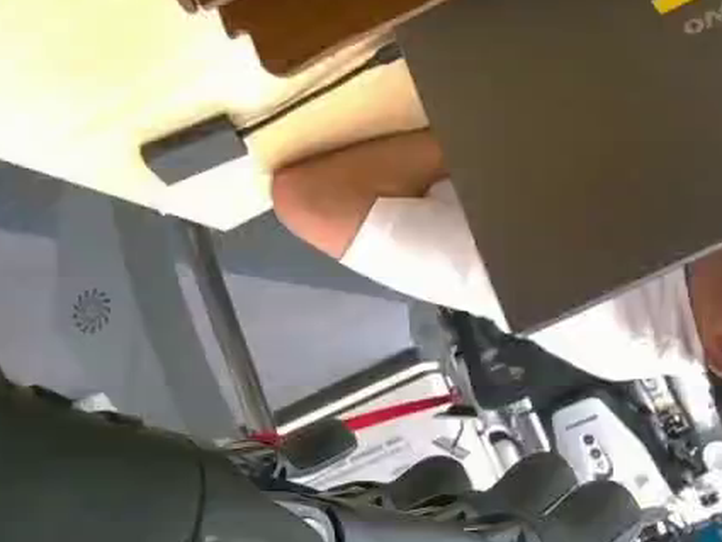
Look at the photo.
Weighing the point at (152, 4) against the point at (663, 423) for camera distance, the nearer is the point at (152, 4).
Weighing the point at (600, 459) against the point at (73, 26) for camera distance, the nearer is the point at (73, 26).
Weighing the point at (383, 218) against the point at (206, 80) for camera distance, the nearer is the point at (206, 80).
